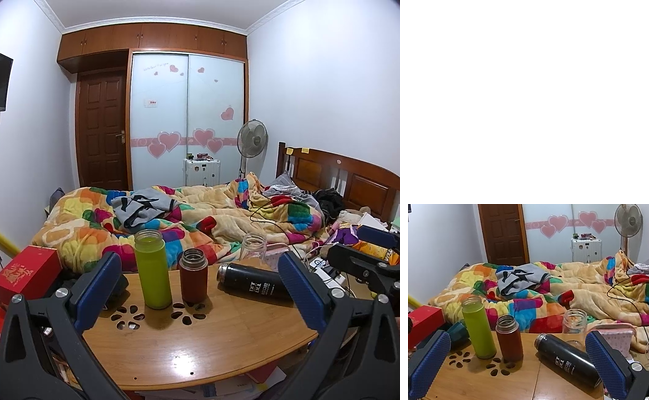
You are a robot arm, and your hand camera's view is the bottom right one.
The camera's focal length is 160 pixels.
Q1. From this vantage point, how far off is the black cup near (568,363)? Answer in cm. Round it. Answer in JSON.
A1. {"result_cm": 35}

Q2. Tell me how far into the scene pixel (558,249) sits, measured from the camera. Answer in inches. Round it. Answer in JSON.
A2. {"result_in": 89}

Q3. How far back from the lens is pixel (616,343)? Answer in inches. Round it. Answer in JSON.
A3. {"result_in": 22}

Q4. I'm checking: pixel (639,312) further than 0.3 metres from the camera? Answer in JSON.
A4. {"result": true}

